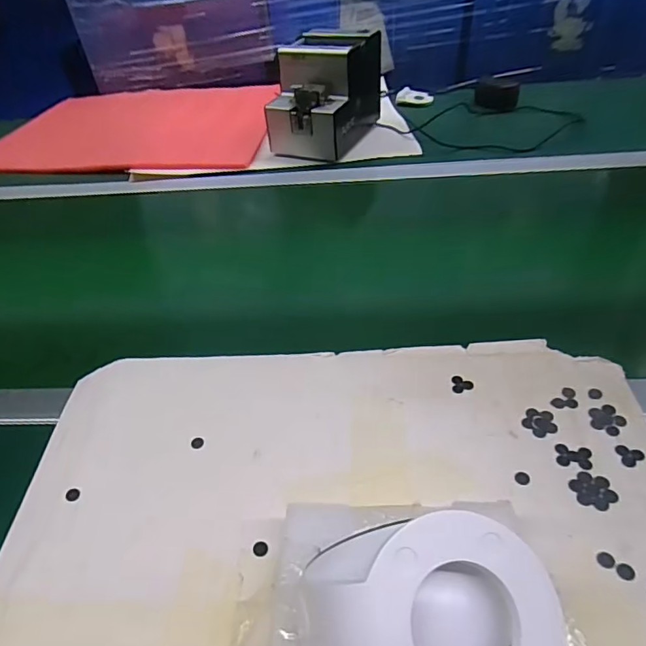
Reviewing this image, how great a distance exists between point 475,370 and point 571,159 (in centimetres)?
48.1

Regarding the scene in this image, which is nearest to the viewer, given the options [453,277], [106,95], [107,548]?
[107,548]

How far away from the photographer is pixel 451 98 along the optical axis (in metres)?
0.967

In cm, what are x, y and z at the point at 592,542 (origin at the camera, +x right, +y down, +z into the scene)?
(18.1, 14.8, 32.3)

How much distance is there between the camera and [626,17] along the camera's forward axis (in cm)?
103.4

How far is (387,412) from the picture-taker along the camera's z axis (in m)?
0.410

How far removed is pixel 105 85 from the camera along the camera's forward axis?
1.100 metres

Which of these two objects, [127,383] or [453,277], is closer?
[127,383]

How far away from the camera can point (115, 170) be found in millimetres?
781

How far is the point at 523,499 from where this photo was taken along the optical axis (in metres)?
0.348

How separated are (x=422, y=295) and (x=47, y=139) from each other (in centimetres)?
93.5

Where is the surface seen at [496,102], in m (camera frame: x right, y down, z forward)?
(0.327, -0.414, 0.944)

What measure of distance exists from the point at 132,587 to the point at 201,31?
3.530ft

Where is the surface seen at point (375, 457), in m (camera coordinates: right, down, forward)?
(0.042, 0.108, 0.380)

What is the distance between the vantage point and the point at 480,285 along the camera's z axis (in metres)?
1.339

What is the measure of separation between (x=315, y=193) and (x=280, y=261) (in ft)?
0.638

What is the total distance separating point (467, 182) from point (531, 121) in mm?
367

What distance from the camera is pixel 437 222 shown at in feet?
4.151

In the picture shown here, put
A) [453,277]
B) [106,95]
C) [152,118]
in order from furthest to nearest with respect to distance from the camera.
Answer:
[453,277] > [106,95] > [152,118]

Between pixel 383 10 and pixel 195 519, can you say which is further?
pixel 383 10

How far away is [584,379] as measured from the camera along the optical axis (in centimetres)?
42.2

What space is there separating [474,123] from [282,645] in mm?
850
